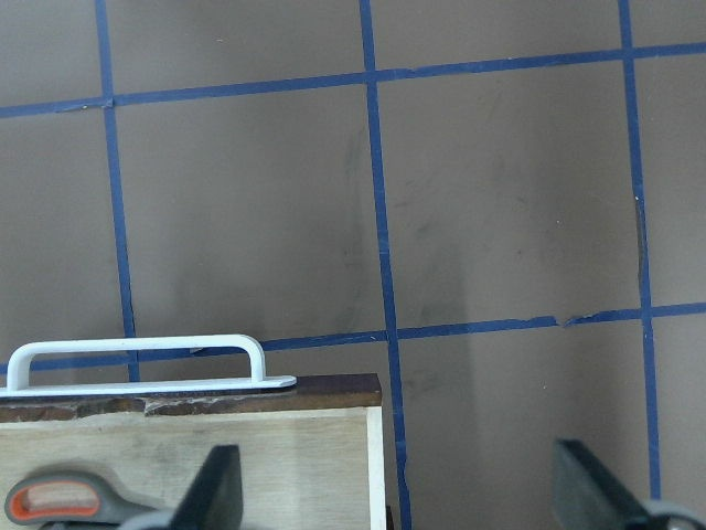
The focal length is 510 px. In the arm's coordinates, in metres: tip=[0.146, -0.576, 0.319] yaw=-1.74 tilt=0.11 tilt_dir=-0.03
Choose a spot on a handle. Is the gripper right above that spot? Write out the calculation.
Handle: at (18, 367)
Where the gripper would land: (374, 333)
Gap right in the picture ≈ -0.290 m
Gap up in the picture ≈ -0.016 m
Picture right, in the arm's axes = (cos(yaw), sin(yaw)) = (cos(-1.74), sin(-1.74)) = (-0.168, -0.986)
Picture up, in the arm's axes = (-sin(yaw), cos(yaw)) = (0.986, -0.168)
Move = gap right * picture right + gap up * picture up = -0.290 * (-0.168, -0.986) + (-0.016) * (0.986, -0.168) = (0.033, 0.289) m
New position = tip + move = (0.146, -0.576) + (0.033, 0.289) = (0.179, -0.287) m
Distance to move = sqrt(0.033^2 + 0.289^2) = 0.291 m
Lined up (within 0.02 m)? 0.291 >= 0.02, so no
